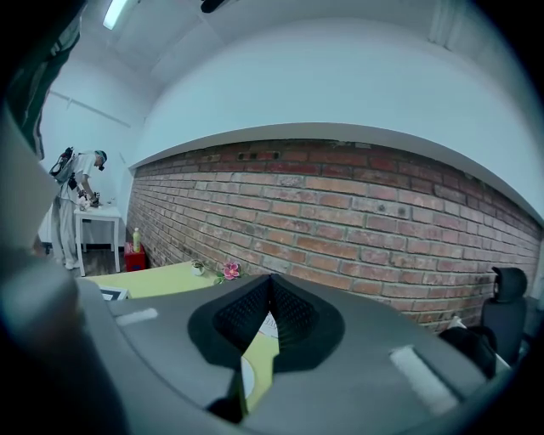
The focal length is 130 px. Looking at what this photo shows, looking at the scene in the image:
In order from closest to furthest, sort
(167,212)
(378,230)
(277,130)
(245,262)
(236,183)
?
(378,230) → (277,130) → (245,262) → (236,183) → (167,212)

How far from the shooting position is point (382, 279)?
35.0 cm

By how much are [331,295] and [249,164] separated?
612 millimetres

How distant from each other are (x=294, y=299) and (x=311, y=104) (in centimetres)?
54.2

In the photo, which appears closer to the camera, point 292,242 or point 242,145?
point 292,242

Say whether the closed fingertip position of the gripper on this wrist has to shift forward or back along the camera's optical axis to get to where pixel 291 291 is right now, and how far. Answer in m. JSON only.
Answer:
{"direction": "back", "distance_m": 0.027}

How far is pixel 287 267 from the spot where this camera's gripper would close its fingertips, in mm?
409

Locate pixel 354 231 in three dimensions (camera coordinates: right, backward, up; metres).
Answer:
(0.287, -0.408, -0.061)

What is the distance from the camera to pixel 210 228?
63.8cm

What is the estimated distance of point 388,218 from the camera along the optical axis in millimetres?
367

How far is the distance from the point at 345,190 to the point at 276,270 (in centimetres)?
40.5

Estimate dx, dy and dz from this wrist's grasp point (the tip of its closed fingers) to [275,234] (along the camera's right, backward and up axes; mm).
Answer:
(20, -403, -26)

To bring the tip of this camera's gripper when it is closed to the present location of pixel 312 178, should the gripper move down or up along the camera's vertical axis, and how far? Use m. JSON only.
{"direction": "up", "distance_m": 0.191}

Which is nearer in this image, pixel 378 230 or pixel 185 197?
pixel 378 230

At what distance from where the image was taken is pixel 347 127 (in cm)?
32.9

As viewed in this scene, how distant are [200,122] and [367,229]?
946 millimetres

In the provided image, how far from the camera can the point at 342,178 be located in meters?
0.437

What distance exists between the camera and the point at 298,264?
0.465m

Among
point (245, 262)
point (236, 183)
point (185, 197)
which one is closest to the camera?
point (245, 262)

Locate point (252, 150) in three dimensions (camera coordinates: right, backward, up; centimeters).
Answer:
(-10.1, -59.2, 31.3)

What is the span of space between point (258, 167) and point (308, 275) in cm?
50.2

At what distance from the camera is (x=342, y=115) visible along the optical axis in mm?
321

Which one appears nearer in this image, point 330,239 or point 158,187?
point 330,239

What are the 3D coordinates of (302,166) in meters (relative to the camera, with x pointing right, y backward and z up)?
(0.120, -0.497, 0.196)

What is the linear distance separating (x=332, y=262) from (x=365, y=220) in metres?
0.188

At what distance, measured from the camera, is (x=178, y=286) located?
40.8cm

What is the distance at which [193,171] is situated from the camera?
2.450ft
